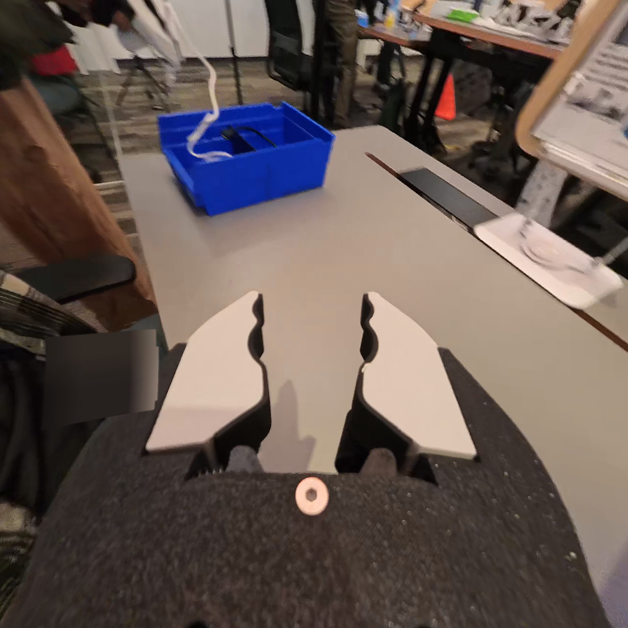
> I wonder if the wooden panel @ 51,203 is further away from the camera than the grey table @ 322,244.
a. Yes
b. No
a
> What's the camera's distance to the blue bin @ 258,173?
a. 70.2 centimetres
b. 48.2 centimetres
b
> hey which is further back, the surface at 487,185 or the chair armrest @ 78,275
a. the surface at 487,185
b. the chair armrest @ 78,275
a
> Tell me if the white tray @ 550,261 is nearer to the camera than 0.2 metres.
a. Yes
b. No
b
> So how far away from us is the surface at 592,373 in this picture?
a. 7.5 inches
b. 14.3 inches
b
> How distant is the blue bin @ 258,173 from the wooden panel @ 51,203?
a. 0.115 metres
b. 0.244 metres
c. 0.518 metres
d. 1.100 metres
c
